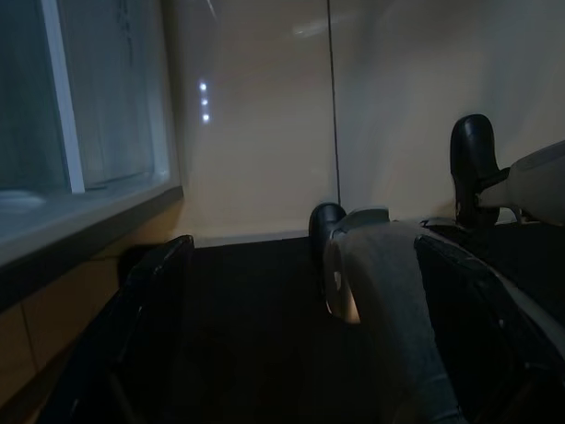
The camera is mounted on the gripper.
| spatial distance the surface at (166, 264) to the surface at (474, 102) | 64.6 cm. |
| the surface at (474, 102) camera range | 60.1 cm. |
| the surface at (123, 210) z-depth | 35.7 cm. |
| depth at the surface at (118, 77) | 43.1 cm. |
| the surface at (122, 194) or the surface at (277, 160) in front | The surface at (122, 194). |
